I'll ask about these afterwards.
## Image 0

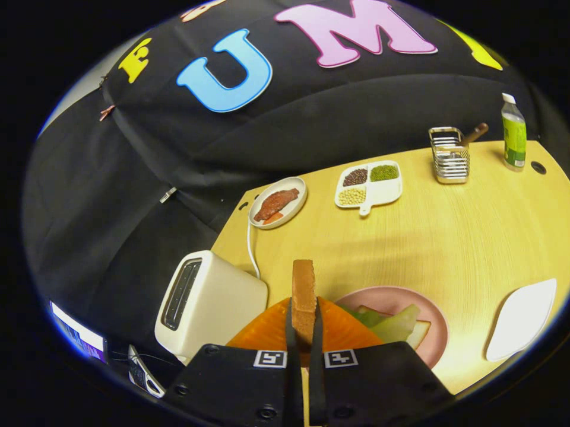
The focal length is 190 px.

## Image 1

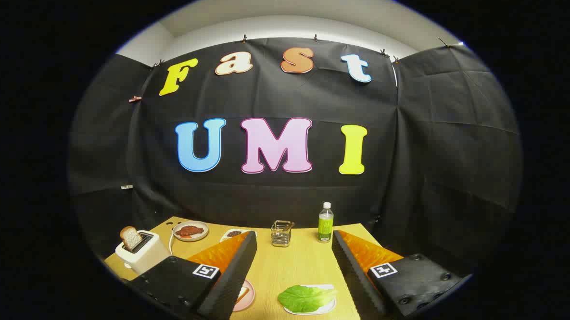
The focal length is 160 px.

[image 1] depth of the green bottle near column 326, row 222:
0.573 m.
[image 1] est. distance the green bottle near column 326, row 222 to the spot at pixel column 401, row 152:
0.727 m.
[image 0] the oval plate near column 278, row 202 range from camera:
0.580 m.
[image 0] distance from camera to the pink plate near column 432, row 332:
0.139 m.
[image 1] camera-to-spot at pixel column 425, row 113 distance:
0.663 m.
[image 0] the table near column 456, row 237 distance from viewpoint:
0.221 m.
